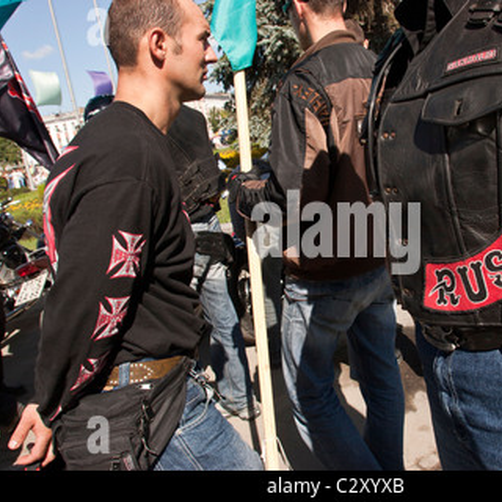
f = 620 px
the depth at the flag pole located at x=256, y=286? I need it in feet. 6.4 ft
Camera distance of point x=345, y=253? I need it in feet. 5.8 ft
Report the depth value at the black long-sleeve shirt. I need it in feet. 3.9 ft
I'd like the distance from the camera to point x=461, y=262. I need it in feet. 3.3 ft
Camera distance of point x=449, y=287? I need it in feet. 3.4 ft
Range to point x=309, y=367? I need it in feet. 6.0 ft
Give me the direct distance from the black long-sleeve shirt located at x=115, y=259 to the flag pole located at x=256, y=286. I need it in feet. 2.6 ft
